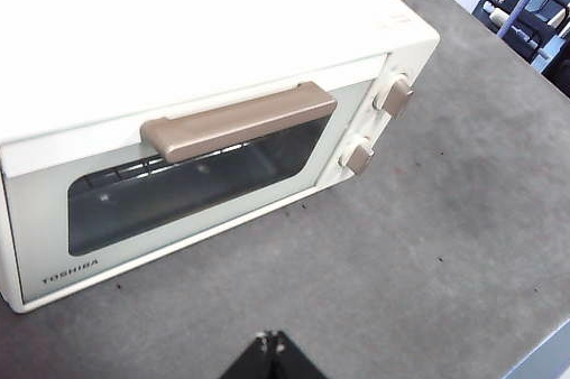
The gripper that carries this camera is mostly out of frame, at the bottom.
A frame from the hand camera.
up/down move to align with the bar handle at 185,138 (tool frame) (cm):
up by 3
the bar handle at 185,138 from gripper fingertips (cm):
19
